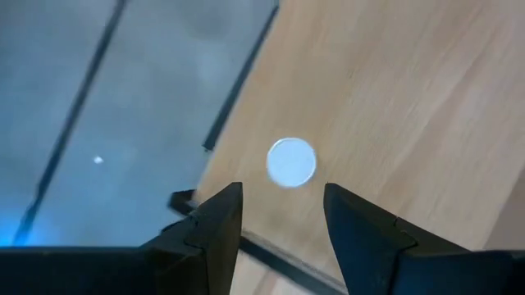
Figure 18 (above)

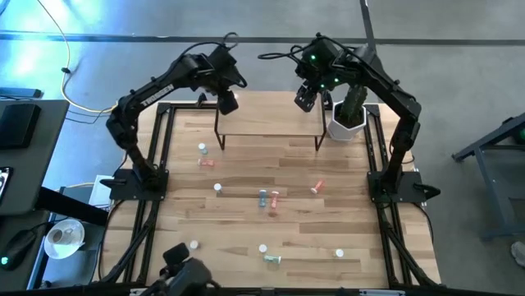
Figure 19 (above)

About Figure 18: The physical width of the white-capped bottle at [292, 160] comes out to 0.037 m.
